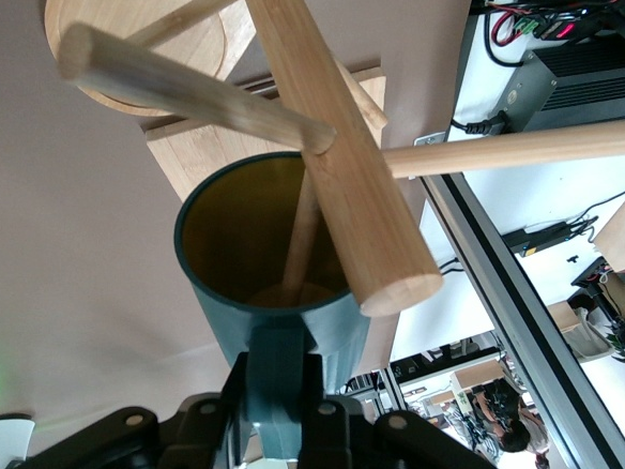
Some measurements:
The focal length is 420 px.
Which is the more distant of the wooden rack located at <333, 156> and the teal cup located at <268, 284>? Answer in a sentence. Ranking the wooden rack located at <333, 156> and the teal cup located at <268, 284> by depth, the farther comes out as the teal cup.
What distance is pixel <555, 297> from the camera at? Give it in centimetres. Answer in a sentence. Relative to the camera, pixel <555, 297> sits at a depth of 143.2cm.
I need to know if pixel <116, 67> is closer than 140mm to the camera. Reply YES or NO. YES
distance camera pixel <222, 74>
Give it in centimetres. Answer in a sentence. Looking through the camera, pixel <222, 74> is about 35.8cm away.
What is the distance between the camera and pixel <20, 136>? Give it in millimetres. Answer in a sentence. Pixel <20, 136> appears at a camera distance of 360mm.
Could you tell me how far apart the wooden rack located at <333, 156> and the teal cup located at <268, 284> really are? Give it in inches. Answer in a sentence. The straight-line distance between the wooden rack located at <333, 156> and the teal cup located at <268, 284> is 4.6in.
